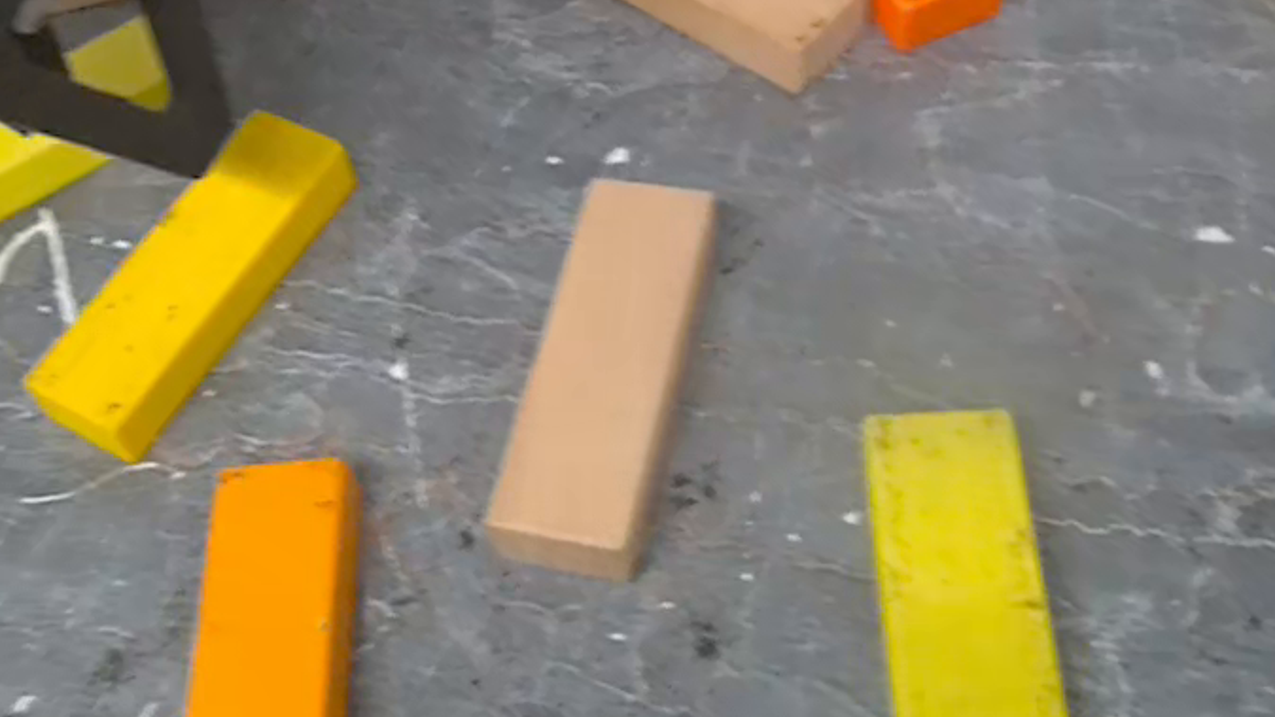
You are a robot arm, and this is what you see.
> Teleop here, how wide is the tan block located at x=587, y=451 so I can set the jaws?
31 millimetres
